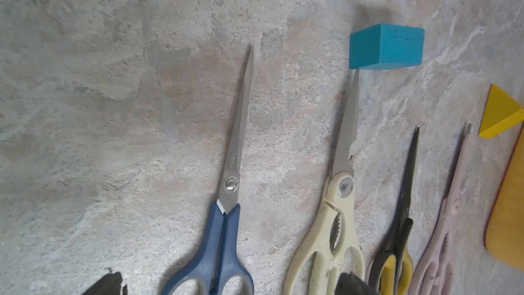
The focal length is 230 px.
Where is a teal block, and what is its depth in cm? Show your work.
Position in the image: (386, 46)
Endpoints: (349, 46), (423, 47)
Apparent span = sqrt((423 - 349)^2 + (47 - 46)^2) = 74 px
Physical span ≈ 5.4 cm
Distance from the camera = focal length * physical span / apparent span = 230 * 5.4 / 74 = 16.8 cm
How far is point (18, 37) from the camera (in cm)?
10.3
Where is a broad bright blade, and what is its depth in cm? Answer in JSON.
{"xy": [342, 160], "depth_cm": 18.3}
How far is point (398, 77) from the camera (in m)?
0.205
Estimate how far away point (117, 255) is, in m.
0.132
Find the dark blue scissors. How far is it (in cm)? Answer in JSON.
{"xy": [214, 265], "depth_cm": 14.9}
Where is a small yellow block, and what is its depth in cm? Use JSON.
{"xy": [504, 111], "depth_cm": 26.3}
